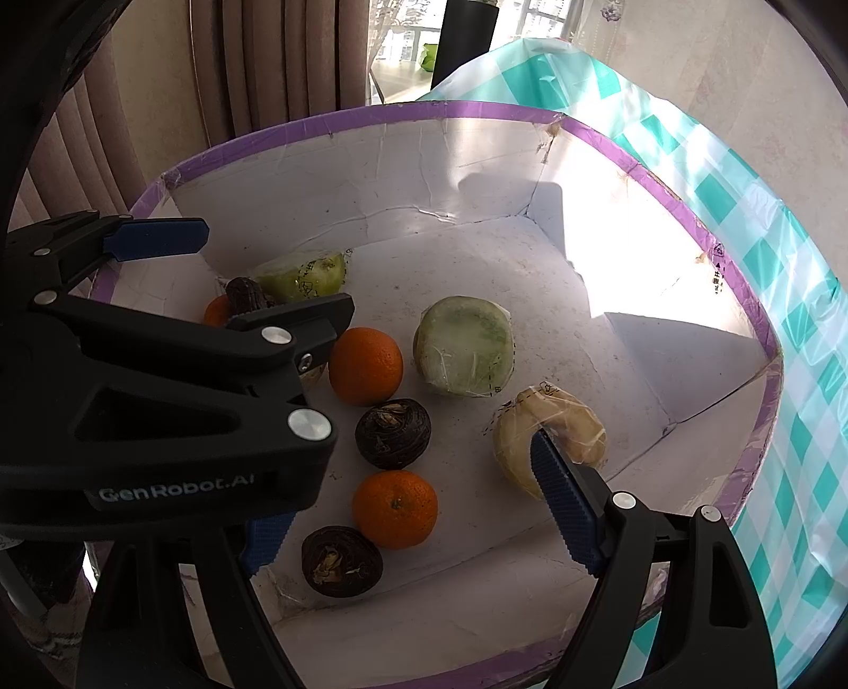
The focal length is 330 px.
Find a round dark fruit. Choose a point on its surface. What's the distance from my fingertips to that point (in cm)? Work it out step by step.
Where the fingertips would meet: at (429, 441), depth ≈ 12.9 cm
Round dark fruit: at (392, 434), depth ≈ 15.8 cm
Forward = object depth - fingertip depth = 15.8 - 12.9 = 2.9 cm
Right of the fingertips ≈ -1.8 cm
Down from the fingertips ≈ 0.5 cm
Total distance = √(forward² + right² + down²) = √(2.9² + (-1.8)² + 0.5²) = 3.4 cm
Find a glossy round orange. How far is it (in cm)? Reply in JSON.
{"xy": [219, 312], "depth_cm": 17.4}
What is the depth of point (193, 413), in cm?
4.7
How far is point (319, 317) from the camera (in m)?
0.095
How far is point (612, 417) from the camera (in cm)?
19.7
